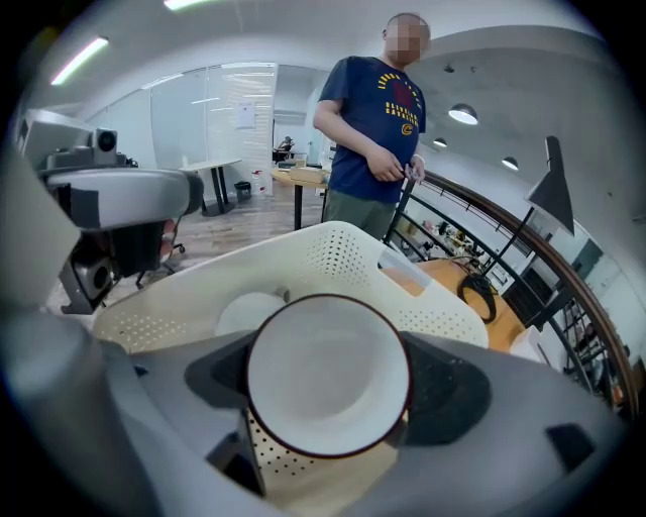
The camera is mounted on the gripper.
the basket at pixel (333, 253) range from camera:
0.248 m
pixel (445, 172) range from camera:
4.401 m
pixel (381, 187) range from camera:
0.549 m
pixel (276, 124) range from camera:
3.264 m
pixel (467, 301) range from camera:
0.318 m
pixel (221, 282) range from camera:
0.148 m
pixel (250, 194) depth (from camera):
2.411 m
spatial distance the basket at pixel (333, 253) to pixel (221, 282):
0.166 m
